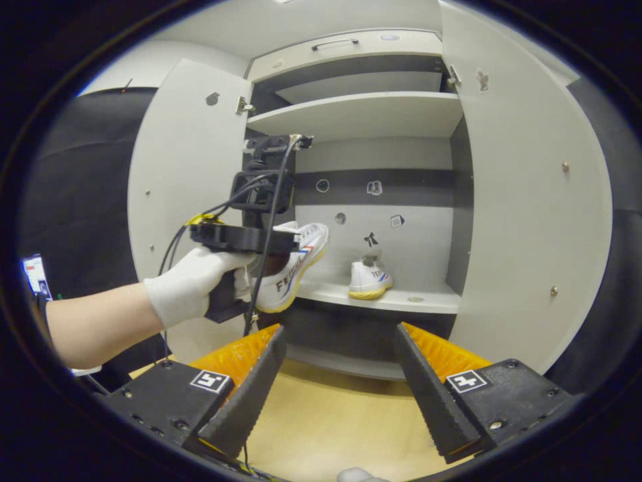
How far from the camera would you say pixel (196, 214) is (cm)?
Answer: approximately 35.9 cm
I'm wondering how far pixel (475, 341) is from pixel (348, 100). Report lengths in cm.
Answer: approximately 51.8 cm
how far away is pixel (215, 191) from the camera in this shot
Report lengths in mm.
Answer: approximately 392 mm
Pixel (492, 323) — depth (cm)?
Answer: approximately 17.4 cm
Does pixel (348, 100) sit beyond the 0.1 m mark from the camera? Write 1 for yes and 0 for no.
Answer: 1
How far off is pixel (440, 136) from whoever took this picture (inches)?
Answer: approximately 18.6 in
